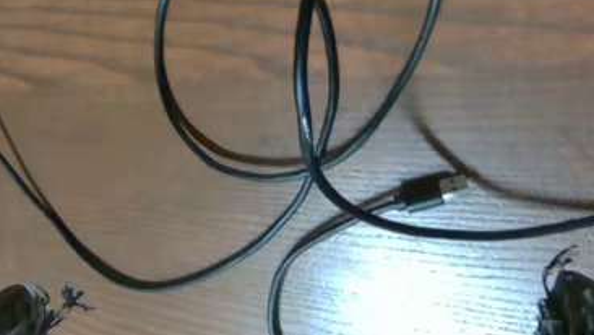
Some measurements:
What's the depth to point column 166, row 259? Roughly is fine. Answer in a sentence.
Measured from the camera, point column 166, row 259 is 0.33 m away.
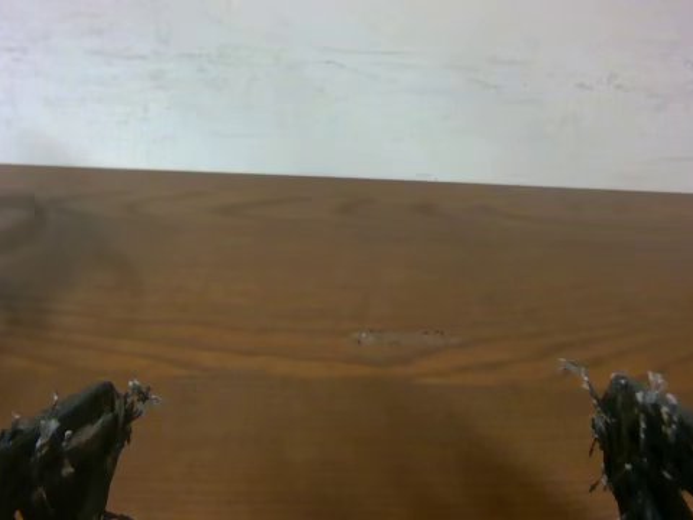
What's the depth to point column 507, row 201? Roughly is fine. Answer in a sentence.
Measured from the camera, point column 507, row 201 is 0.57 m away.
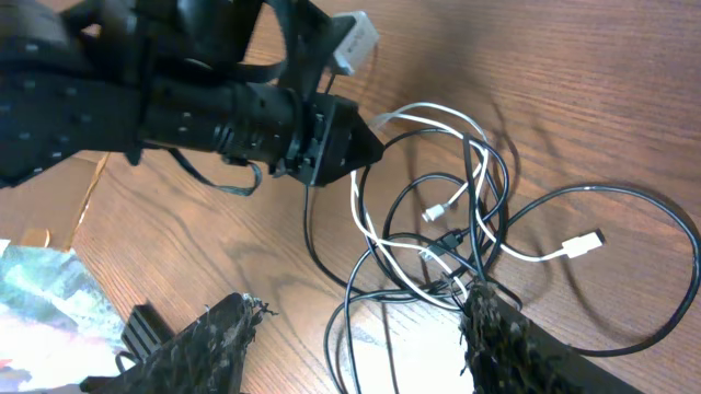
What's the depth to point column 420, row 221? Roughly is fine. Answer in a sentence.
Measured from the camera, point column 420, row 221 is 0.37 m away.
